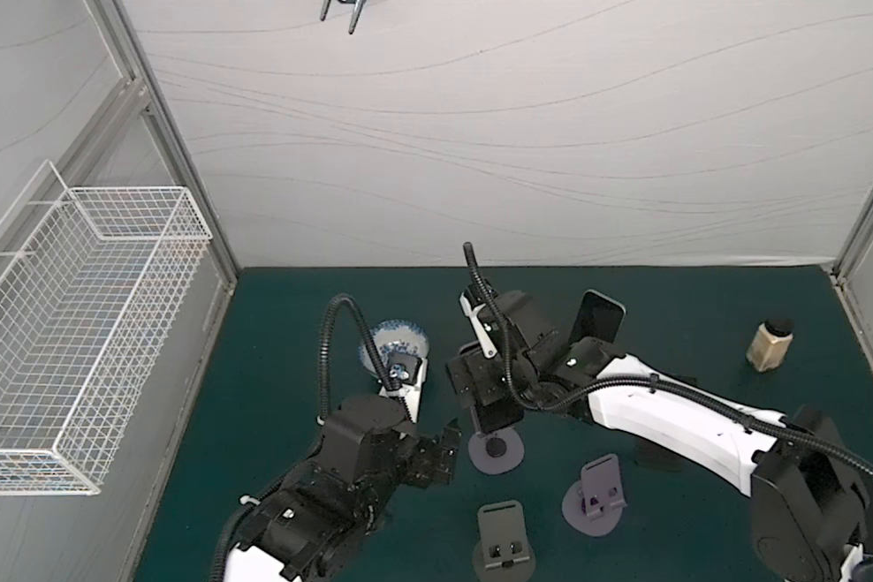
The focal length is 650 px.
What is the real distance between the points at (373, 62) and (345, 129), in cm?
13.9
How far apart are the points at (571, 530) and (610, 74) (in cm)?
67.2
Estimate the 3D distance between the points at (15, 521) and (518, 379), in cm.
58.8
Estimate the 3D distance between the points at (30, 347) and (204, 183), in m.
0.480
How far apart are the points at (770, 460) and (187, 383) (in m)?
0.983
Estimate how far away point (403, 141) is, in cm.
105.8
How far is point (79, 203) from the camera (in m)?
0.788
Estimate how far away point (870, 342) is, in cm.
119.7
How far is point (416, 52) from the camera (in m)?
0.937
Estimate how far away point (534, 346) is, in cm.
68.8
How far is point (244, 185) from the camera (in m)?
1.127
